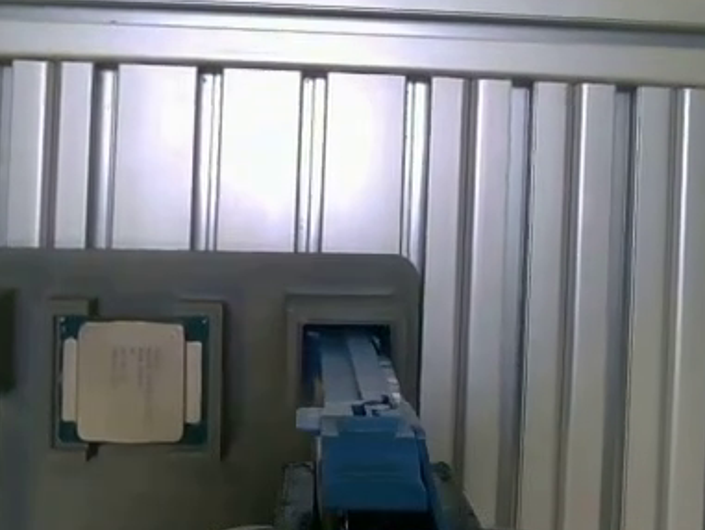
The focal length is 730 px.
Estimate how far from the lens the spot at pixel (x=308, y=245) is.
Approximately 28 centimetres.
Please determine how far apart the spot at pixel (x=308, y=245) and the spot at pixel (x=480, y=267) are.
Approximately 7 centimetres.
Estimate the distance that separates the spot at pixel (x=124, y=503) and the spot at pixel (x=28, y=304).
Approximately 8 centimetres.
Work out how far the spot at pixel (x=0, y=466) is from the spot at pixel (x=111, y=228).
Approximately 9 centimetres.
I want to know how far the spot at pixel (x=480, y=267) is from the camera.
Approximately 28 centimetres.
